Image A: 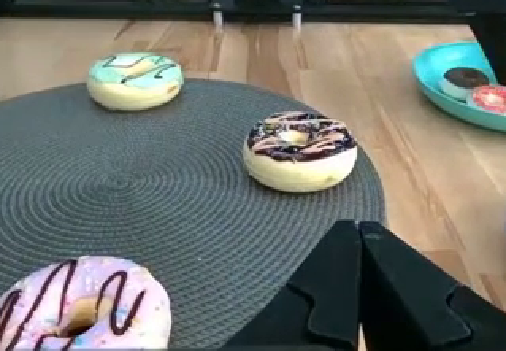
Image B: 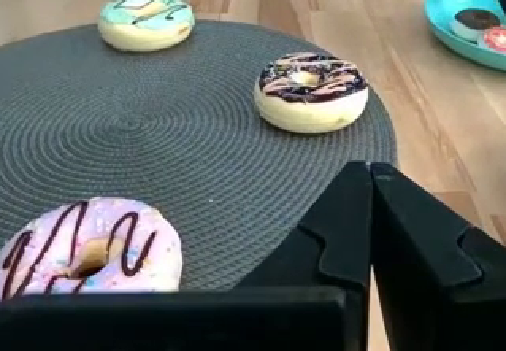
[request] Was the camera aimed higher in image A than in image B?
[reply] yes
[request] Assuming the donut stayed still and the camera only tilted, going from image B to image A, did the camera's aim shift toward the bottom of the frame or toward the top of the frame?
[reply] toward the top of the frame
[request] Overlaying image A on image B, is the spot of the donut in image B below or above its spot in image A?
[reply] above
